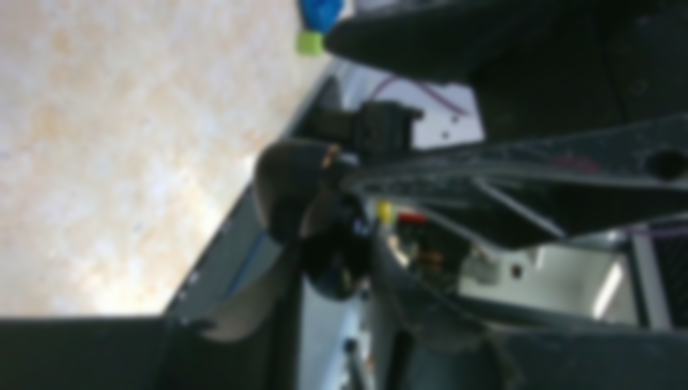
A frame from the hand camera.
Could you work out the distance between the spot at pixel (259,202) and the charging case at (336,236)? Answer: 34 millimetres.
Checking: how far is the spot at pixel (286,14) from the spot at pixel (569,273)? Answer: 5012 millimetres.
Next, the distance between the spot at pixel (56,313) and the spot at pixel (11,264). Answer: 45 millimetres.
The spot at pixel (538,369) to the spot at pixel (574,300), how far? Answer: 5277 millimetres.
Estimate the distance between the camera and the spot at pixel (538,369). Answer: 32 millimetres.
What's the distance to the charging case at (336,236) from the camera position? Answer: 127 millimetres.
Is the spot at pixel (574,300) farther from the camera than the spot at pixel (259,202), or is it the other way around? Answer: The spot at pixel (574,300).
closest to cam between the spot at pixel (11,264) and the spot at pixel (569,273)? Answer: The spot at pixel (11,264).
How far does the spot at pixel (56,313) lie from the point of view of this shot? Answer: 251 millimetres.
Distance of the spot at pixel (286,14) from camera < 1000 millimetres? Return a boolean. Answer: True
